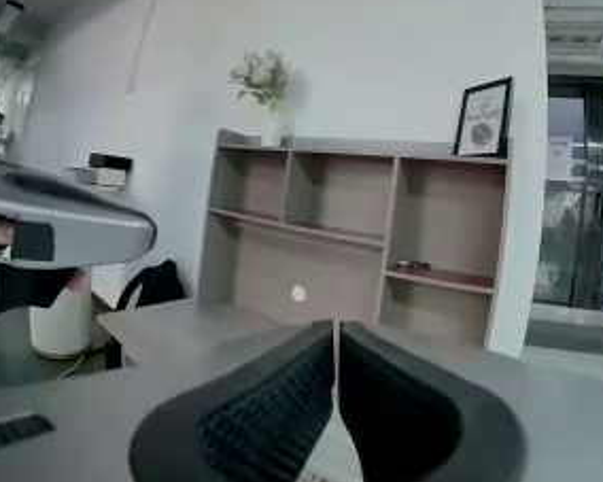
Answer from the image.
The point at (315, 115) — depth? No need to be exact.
3 feet

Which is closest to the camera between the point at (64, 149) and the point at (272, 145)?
the point at (272, 145)

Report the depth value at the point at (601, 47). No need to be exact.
6 feet

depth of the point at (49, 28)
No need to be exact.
10 feet

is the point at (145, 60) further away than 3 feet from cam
yep

